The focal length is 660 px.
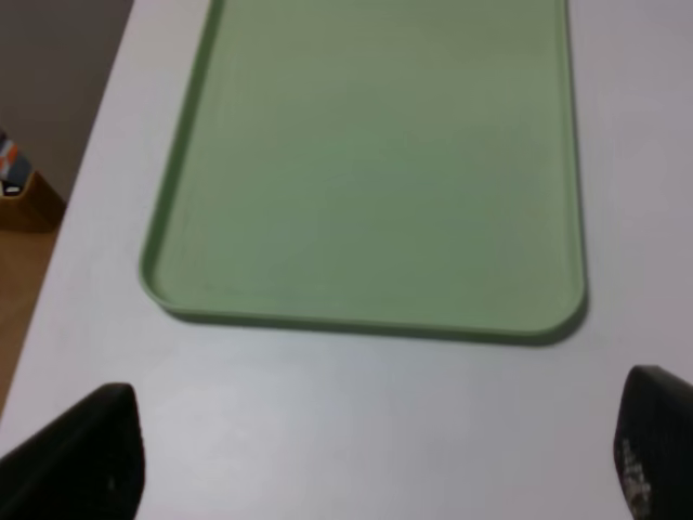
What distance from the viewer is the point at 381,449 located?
0.355 metres

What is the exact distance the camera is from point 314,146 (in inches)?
17.90

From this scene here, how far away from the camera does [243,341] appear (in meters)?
0.393

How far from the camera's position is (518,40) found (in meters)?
0.481

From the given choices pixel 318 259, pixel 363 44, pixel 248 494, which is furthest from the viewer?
pixel 363 44

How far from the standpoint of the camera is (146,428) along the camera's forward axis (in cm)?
37.4

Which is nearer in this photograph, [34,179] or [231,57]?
[231,57]

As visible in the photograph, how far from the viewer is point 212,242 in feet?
1.400

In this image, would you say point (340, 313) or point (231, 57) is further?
point (231, 57)

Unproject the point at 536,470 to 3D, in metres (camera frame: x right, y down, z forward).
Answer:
(0.098, 0.110, 0.342)

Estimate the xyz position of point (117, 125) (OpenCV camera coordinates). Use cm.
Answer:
(-16.7, -9.6, 48.5)

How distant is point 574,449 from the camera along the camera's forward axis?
0.345 metres

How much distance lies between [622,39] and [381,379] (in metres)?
0.303

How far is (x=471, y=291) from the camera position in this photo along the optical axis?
39.1 centimetres

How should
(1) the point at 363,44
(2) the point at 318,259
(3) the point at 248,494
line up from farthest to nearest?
(1) the point at 363,44 > (2) the point at 318,259 > (3) the point at 248,494

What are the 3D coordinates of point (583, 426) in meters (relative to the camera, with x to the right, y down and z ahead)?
(0.125, 0.090, 0.350)

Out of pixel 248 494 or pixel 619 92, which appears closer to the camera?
pixel 248 494

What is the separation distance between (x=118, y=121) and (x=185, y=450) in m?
0.251

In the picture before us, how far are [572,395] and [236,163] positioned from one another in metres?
0.260

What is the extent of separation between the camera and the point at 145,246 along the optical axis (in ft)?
1.375

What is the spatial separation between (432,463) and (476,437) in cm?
2.8

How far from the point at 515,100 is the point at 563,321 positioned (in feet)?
0.544

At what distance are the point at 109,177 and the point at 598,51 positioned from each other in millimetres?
355
